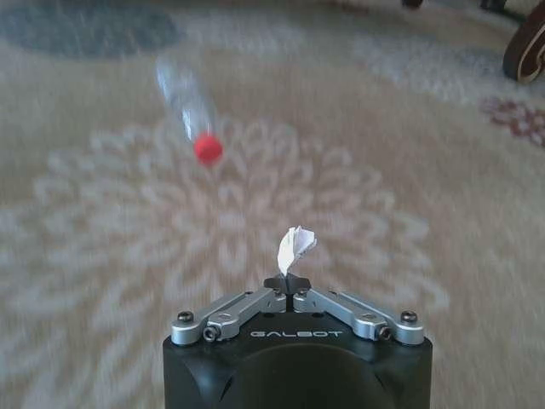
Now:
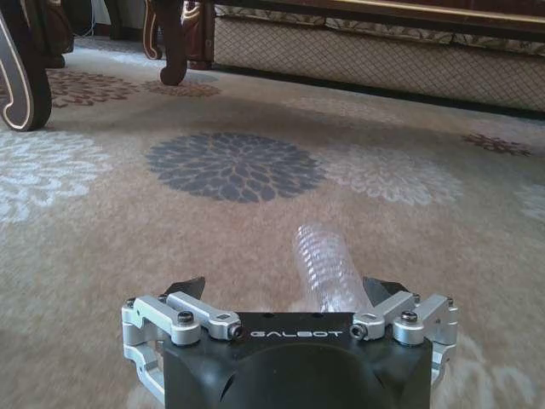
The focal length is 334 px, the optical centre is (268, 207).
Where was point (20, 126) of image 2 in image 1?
out of view
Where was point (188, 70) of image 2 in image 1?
out of view
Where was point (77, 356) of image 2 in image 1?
out of view
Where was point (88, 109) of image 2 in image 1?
out of view
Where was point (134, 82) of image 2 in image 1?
out of view
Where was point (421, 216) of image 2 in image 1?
[268, 61]
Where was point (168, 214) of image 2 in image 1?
[29, 72]
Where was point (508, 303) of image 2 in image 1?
[321, 108]
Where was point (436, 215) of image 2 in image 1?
[281, 59]
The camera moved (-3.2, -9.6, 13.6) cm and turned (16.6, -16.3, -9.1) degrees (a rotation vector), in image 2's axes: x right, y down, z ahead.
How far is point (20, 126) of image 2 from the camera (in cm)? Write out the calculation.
Same point in image 1: out of view, so can't triangulate
Depth ≈ 72.1 cm
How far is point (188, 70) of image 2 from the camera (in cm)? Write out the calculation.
Same point in image 1: out of view, so can't triangulate
Depth ≈ 164.0 cm
